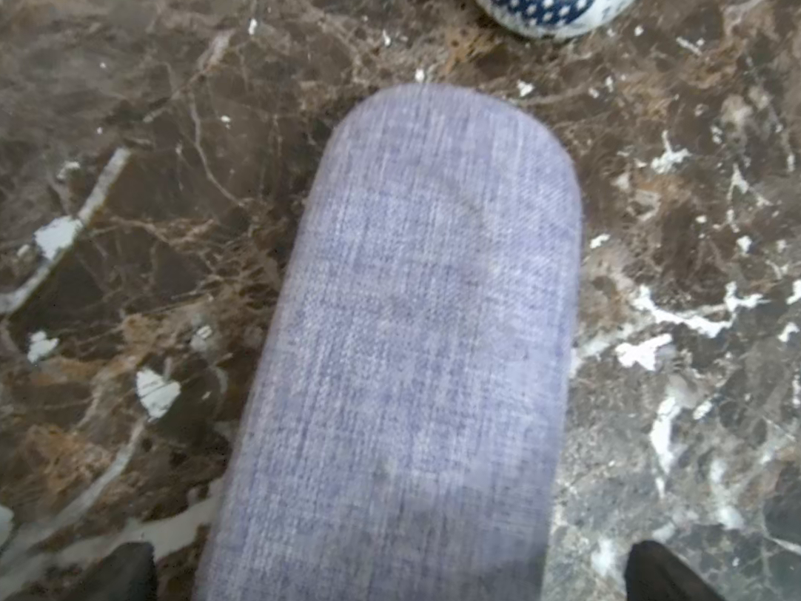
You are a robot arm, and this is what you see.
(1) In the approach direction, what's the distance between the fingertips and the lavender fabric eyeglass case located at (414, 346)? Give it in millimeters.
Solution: 14
